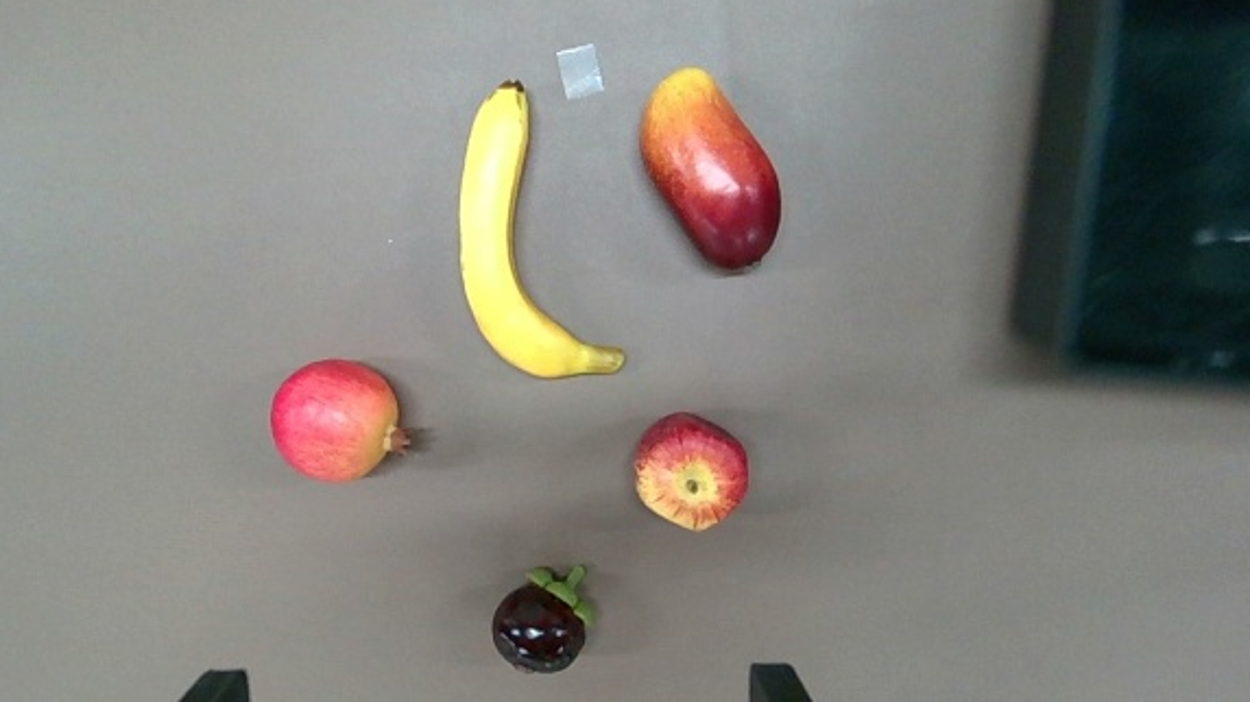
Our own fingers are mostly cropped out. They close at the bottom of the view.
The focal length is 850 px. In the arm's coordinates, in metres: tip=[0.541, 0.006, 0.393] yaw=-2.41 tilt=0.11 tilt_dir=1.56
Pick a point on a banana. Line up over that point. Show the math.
Banana: at (531, 341)
Going straight down, the gripper lands at: (588, 361)
Offset right in the image ~ -0.036 m
Offset up in the image ~ 0.015 m
Image right, in the arm's axes = (cos(yaw), sin(yaw)) = (cos(-2.41), sin(-2.41)) = (-0.744, -0.668)
Image up, in the arm's axes = (-sin(yaw), cos(yaw)) = (0.668, -0.744)
Move = offset right * image right + offset up * image up = -0.036 * (-0.744, -0.668) + 0.015 * (0.668, -0.744) = (0.037, 0.013) m
Goal = tip + move = (0.541, 0.006) + (0.037, 0.013) = (0.578, 0.019) m
Distance to move = sqrt(0.037**2 + 0.013**2) = 0.039 m
Lined up already (within 0.02 m)? 0.039 >= 0.02, so no
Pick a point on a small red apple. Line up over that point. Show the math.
Small red apple: at (690, 465)
Going straight down, the gripper lands at: (588, 361)
Offset right in the image ~ 0.061 m
Offset up in the image ~ -0.058 m
Image right, in the arm's axes = (cos(yaw), sin(yaw)) = (cos(-2.41), sin(-2.41)) = (-0.744, -0.668)
Image up, in the arm's axes = (-sin(yaw), cos(yaw)) = (0.668, -0.744)
Move = offset right * image right + offset up * image up = 0.061 * (-0.744, -0.668) + (-0.058) * (0.668, -0.744) = (-0.084, 0.002) m
Goal = tip + move = (0.541, 0.006) + (-0.084, 0.002) = (0.457, 0.008) m
Distance to move = sqrt((-0.084)**2 + 0.002**2) = 0.084 m
Lined up already (within 0.02 m)? 0.084 >= 0.02, so no
